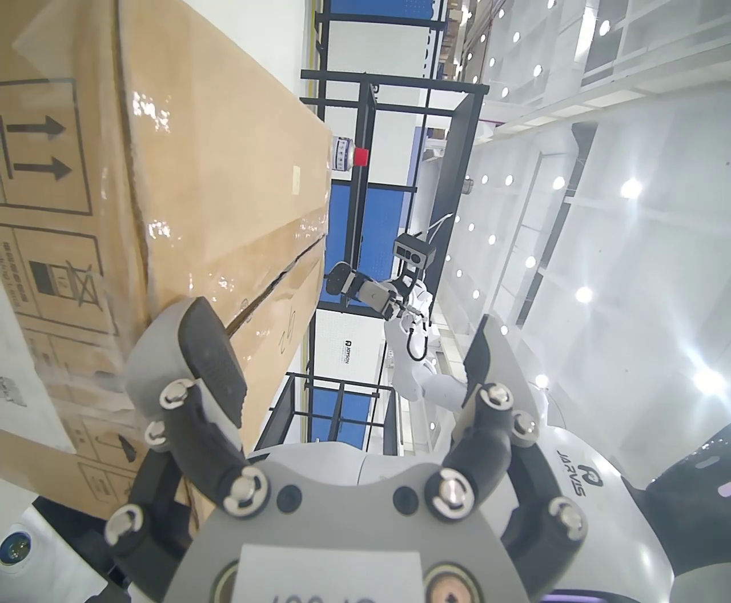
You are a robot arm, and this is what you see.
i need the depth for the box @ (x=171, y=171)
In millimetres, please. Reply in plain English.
Approximately 78 mm.

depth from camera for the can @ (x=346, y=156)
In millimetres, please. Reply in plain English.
556 mm.

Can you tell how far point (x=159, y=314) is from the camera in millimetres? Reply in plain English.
81 mm from the camera.

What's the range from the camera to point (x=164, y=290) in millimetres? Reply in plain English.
About 82 mm.

